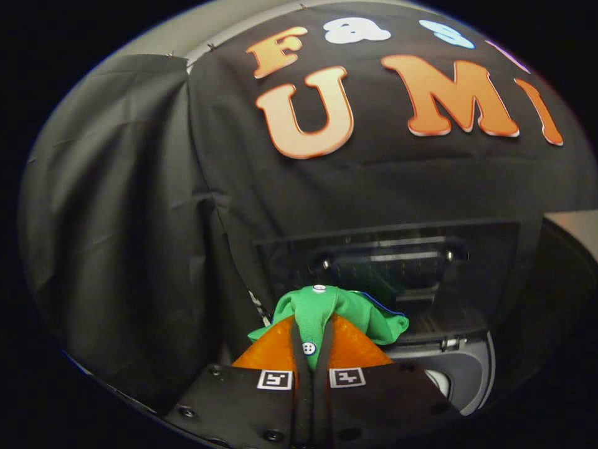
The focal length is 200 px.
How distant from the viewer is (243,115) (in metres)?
0.656

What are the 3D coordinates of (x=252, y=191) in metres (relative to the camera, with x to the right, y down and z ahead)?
(-0.173, -0.142, 0.738)

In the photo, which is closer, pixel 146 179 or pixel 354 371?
pixel 354 371

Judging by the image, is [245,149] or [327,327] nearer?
[327,327]

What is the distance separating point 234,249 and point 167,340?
0.489m

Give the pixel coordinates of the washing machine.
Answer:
(462, 368)

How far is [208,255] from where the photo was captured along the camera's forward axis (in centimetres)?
68.5

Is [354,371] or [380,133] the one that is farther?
[380,133]

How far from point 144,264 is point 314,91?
0.818m

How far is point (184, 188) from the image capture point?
657 mm

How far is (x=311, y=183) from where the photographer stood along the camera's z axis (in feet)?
2.061

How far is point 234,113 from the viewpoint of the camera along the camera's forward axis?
0.669 meters

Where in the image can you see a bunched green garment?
[338, 311]

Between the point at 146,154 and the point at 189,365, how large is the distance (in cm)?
90.6

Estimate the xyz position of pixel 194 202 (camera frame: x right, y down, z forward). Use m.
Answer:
(-0.378, -0.094, 0.669)

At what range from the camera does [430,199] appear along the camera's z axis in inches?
18.95

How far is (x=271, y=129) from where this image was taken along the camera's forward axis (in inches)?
24.45

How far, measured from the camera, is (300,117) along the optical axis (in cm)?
56.3

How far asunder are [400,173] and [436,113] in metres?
0.243
